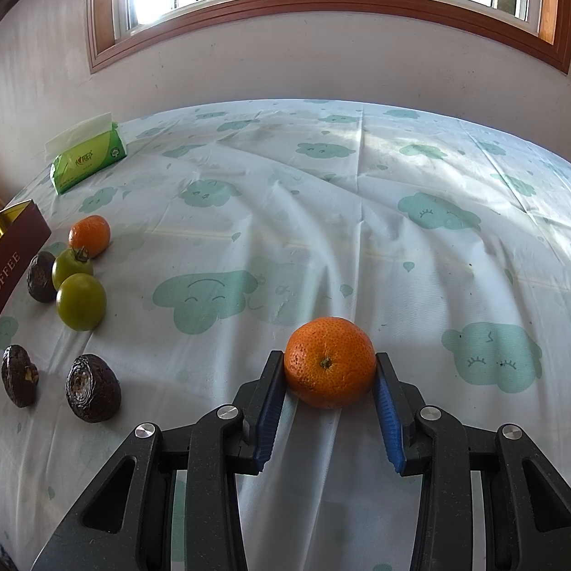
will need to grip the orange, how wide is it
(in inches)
1.5 inches.

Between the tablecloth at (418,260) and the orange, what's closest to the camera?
The orange.

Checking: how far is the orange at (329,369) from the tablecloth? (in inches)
4.1 inches.

